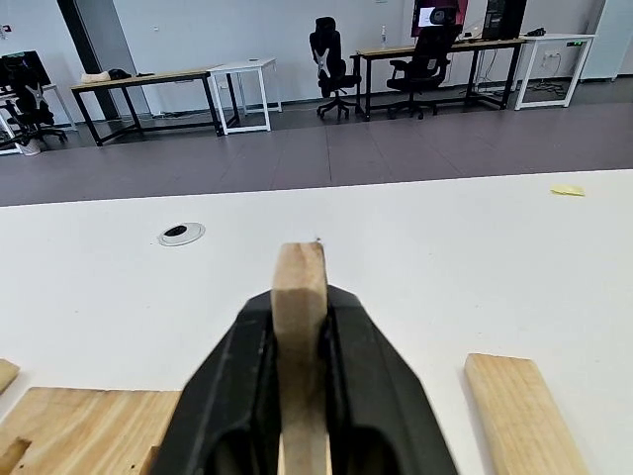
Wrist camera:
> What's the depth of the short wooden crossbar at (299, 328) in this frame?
0.070 m
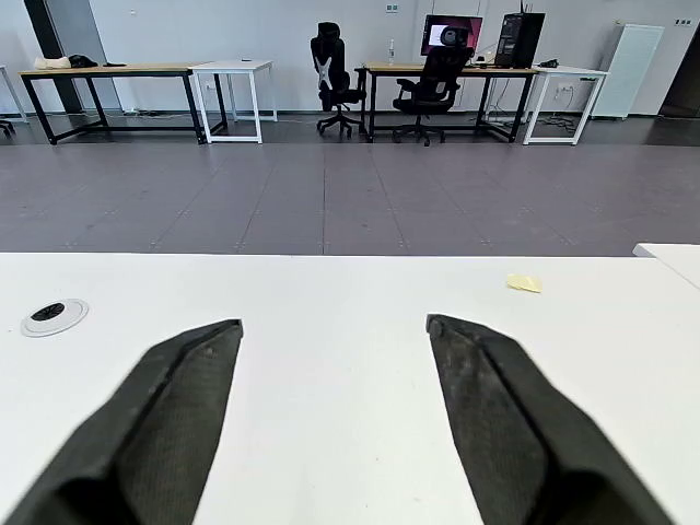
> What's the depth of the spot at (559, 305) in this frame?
0.356 m
